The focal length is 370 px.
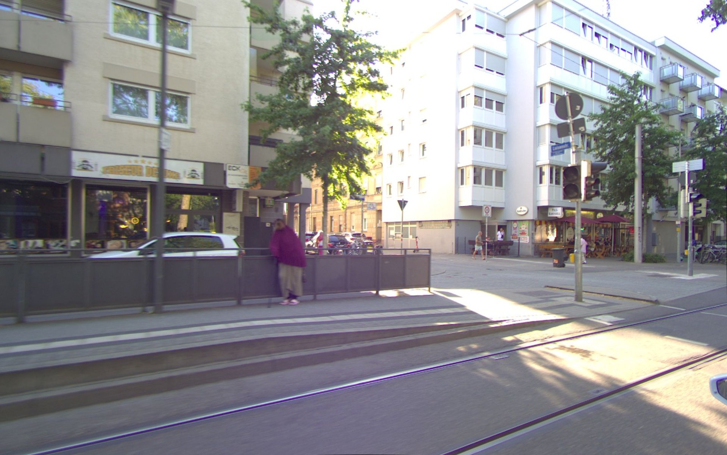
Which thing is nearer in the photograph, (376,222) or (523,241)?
(523,241)

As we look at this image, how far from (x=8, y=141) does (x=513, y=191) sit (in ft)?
87.1

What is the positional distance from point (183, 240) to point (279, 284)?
485 cm

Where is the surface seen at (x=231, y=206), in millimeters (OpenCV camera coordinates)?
(-5224, -875, 14496)

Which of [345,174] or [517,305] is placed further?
[345,174]

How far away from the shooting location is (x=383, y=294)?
25.1 feet

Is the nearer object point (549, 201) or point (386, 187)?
point (549, 201)

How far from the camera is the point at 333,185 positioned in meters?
14.5

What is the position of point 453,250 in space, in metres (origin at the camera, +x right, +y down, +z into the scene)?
(6.30, 1.44, 26.96)

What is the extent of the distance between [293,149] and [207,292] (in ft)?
22.1

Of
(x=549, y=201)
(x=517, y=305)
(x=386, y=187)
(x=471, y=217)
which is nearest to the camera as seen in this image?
(x=517, y=305)

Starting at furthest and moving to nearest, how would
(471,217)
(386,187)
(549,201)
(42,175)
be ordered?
(386,187) > (471,217) > (549,201) > (42,175)

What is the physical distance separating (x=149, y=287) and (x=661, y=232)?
138 feet

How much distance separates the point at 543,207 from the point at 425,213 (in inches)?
332

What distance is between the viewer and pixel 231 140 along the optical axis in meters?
14.8

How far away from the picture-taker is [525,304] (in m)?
7.75

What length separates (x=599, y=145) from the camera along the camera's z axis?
24.3 meters

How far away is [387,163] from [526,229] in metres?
13.5

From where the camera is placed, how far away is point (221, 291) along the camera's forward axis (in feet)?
20.8

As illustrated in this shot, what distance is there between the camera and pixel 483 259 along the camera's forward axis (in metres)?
21.0

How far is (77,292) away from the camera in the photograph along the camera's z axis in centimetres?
530

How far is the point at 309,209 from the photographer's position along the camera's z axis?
5061 cm

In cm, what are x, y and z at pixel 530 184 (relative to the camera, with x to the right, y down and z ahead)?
(1143, -306, 2593)
